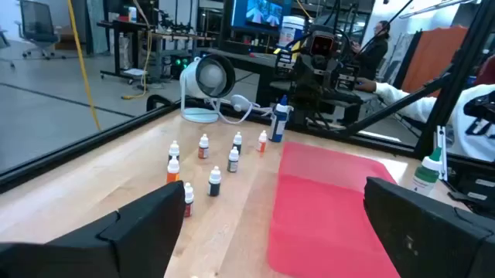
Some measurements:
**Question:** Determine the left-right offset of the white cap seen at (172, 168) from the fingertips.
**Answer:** 5.1 inches left

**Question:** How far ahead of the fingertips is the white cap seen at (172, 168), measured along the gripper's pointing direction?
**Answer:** 9.8 inches

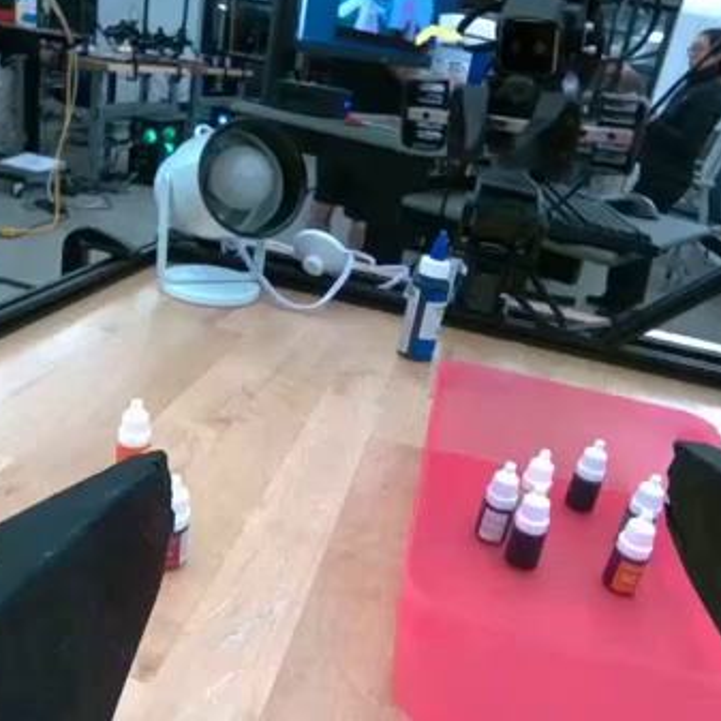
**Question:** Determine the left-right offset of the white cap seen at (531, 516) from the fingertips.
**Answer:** 3.4 inches right

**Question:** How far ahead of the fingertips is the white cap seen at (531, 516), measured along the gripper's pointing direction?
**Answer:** 8.8 inches

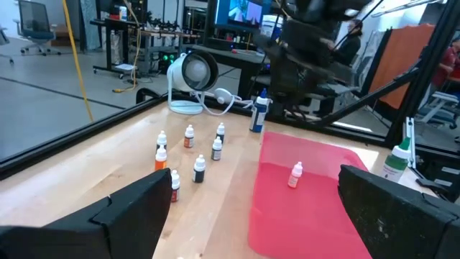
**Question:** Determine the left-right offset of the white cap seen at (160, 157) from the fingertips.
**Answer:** 4.9 inches left

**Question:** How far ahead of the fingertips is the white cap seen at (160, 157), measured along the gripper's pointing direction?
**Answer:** 9.4 inches

